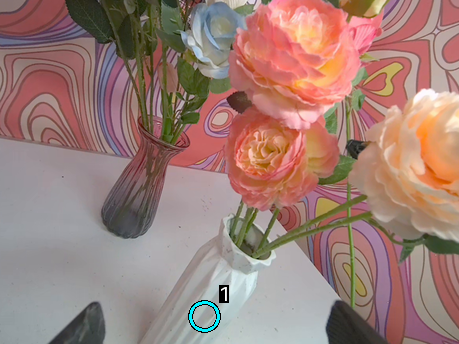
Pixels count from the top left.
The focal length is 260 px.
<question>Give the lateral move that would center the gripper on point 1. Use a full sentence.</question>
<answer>Laterally, point 1 lies away from the gripper tips by 1.1 cm to the left.</answer>
